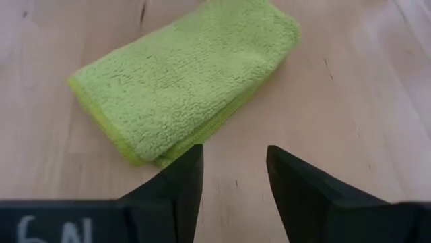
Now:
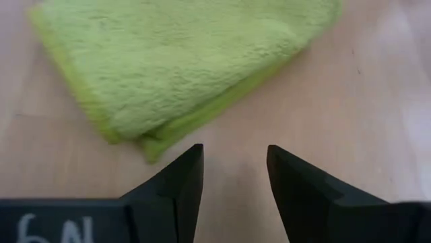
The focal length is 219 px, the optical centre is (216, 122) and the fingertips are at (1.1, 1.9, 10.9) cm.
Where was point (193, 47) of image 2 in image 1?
[186, 86]
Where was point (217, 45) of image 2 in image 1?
[205, 80]
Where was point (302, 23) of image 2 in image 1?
[270, 51]
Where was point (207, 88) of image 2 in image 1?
[201, 115]
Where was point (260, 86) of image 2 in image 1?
[248, 103]
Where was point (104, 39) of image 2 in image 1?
[122, 92]
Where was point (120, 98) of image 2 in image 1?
[139, 133]
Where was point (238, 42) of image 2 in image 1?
[220, 75]
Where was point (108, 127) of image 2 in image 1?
[133, 155]
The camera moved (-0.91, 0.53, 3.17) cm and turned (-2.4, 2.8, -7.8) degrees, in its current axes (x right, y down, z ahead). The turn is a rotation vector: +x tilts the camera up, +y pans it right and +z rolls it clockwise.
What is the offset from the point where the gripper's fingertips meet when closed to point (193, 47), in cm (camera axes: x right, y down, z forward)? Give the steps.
Same point in image 1: (186, 86)
Lens distortion: small
Without the rotation = (186, 86) rotated by (2.4, -2.8, 7.8) degrees = (181, 72)
Disparity in y = 72 - 47 = 25 px
Pixels from centre = 72 - 122 = -50 px
Depth = (focal length * move down - pixels from centre * move ahead) / disparity = (219 * 0.53 - (-50) * 3.17) / 25 = (116.07 - (-158.5)) / 25 = 274.57 / 25 = 11.0 cm
Right of the camera = (x - centre x) * depth / focal length = (193 - 216) * 11.0 / 219 = -1.2 cm
Down from the camera = (y - centre y) * depth / focal length = (47 - 122) * 11.0 / 219 = -3.8 cm
From the fingertips = (right, down, depth) - fingertips = (-1.2, -3.8, 11.0) - (1.1, 1.9, 10.9) = (-2.3, -5.7, 0.1) cm
If I closed now, would that point be between the fingertips? no
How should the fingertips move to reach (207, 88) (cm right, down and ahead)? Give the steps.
Same point in image 1: (201, 115)
Lens distortion: small, but there's too little parallax to triangulate reliably
Depth: about 10.6 cm
Right of the camera = (x - centre x) * depth / focal length = (207 - 216) * 10.6 / 219 = -0.4 cm
Down from the camera = (y - centre y) * depth / focal length = (88 - 122) * 10.6 / 219 = -1.6 cm
From the fingertips = (right, down, depth) - fingertips = (-0.4, -1.6, 10.6) - (1.1, 1.9, 10.9) = (-1.5, -3.5, -0.3) cm
If I closed now, would that point be between the fingertips? no
